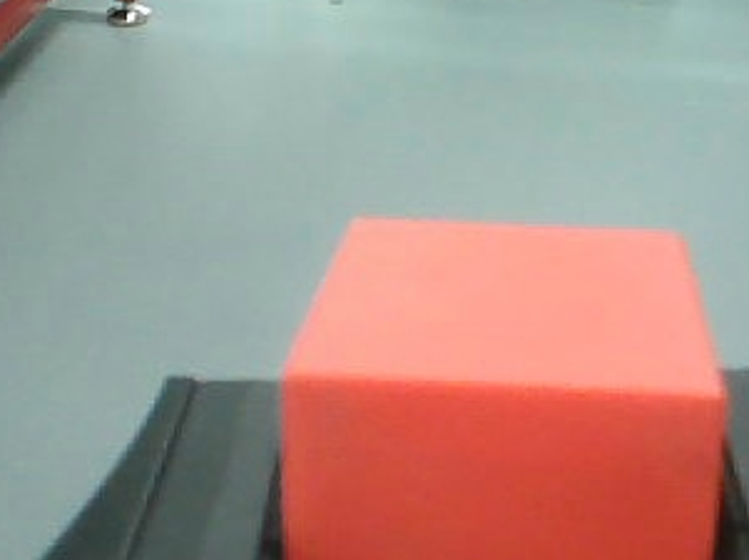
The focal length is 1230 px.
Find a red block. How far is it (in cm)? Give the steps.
Location: (503, 429)
Endpoints: (284, 468), (718, 496)
Span in pixels = sqrt((718 - 284)**2 + (496 - 468)**2) = 435 px
Physical span ~ 3.2 cm
Distance from the camera = focal length * physical span / span in pixels = 1230 * 3.2 / 435 = 9.0 cm
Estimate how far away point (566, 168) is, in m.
2.084
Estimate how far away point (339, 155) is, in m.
2.059
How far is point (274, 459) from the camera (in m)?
0.097
